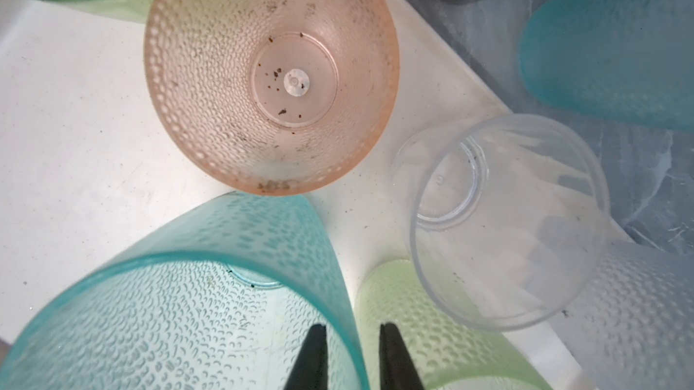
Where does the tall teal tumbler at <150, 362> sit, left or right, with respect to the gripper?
left
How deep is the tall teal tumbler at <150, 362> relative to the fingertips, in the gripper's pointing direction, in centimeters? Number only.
0.8
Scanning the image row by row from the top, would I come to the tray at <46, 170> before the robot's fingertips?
yes
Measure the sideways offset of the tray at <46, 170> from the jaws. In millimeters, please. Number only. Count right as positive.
-155
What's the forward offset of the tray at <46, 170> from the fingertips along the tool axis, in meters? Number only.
0.084
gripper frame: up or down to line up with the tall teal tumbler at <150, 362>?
down
